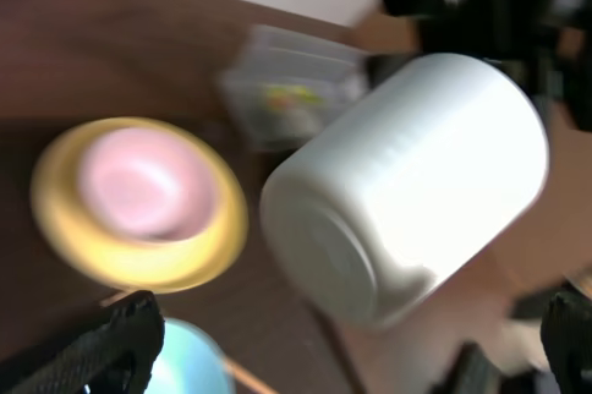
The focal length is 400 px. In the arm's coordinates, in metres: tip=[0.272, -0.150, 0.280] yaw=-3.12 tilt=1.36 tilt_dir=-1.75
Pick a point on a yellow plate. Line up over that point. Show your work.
Yellow plate: pixel (164, 267)
Spot straight below the gripper: below the image
Gap right in the image ≈ 0.031 m
Gap up in the image ≈ 0.162 m
Image right, in the arm's axes = (cos(yaw), sin(yaw)) = (cos(-3.12), sin(-3.12)) = (-1.000, -0.022)
Image up, in the arm's axes = (-sin(yaw), cos(yaw)) = (0.022, -1.000)
Move = gap right * image right + gap up * image up = 0.031 * (-1.000, -0.022) + 0.162 * (0.022, -1.000) = (-0.027, -0.163) m
New position = tip + move = (0.272, -0.150) + (-0.027, -0.163) = (0.245, -0.313) m
Distance to move = sqrt((-0.027)^2 + (-0.163)^2) = 0.165 m
Lined up before the move (within 0.02 m)? 0.165 >= 0.02, so no
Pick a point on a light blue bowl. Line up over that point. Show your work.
Light blue bowl: pixel (188, 368)
Spot straight below the gripper: below the image
Gap right in the image ≈ 0.071 m
Gap up in the image ≈ 0.075 m
Image right, in the arm's axes = (cos(yaw), sin(yaw)) = (cos(-3.12), sin(-3.12)) = (-1.000, -0.022)
Image up, in the arm's axes = (-sin(yaw), cos(yaw)) = (0.022, -1.000)
Move = gap right * image right + gap up * image up = 0.071 * (-1.000, -0.022) + 0.075 * (0.022, -1.000) = (-0.069, -0.077) m
New position = tip + move = (0.272, -0.150) + (-0.069, -0.077) = (0.203, -0.227) m
Distance to move = sqrt((-0.069)^2 + (-0.077)^2) = 0.103 m
Lined up before the move (within 0.02 m)? 0.103 >= 0.02, so no
